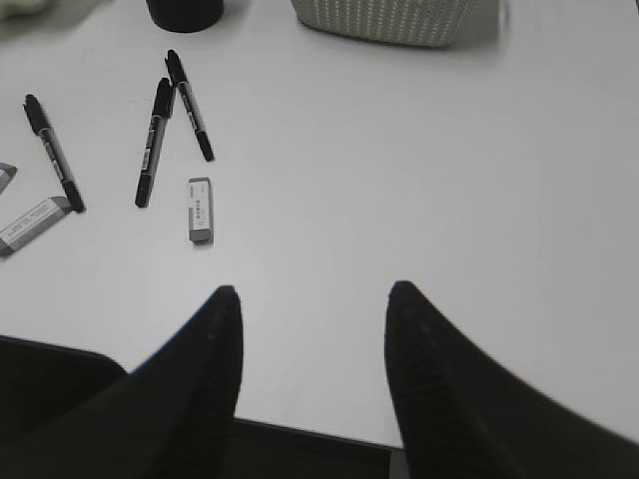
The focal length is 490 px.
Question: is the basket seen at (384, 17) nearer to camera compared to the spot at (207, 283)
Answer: no

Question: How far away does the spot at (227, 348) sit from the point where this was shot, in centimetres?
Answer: 10

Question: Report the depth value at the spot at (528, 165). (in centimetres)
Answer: 41

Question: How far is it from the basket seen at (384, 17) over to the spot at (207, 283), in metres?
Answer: 0.29

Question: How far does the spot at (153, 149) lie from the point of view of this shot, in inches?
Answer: 16

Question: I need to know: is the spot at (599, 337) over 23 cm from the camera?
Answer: yes

